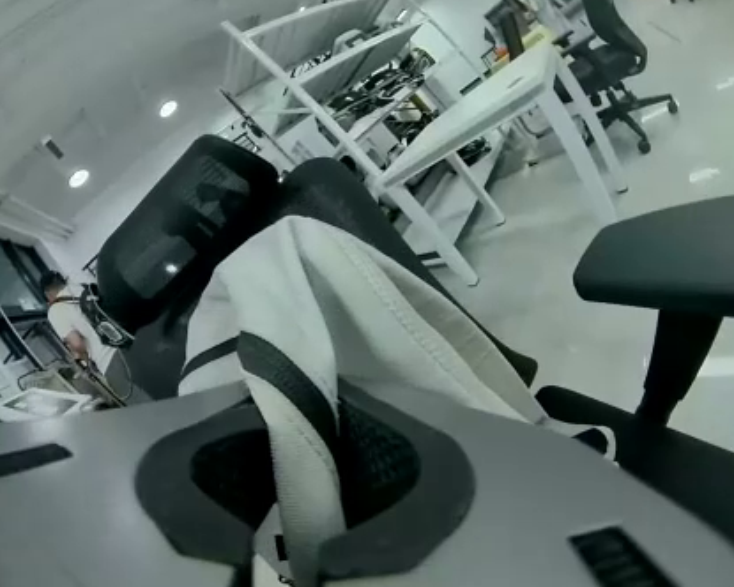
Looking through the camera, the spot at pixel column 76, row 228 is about 407.3 cm away.
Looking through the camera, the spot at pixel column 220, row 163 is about 33.3 cm away.
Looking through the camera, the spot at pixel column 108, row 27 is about 72.4 cm away.
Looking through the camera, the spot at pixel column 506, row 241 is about 151.7 cm away.
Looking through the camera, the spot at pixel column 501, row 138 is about 200.7 cm away.
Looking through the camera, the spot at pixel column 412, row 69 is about 187.2 cm away.
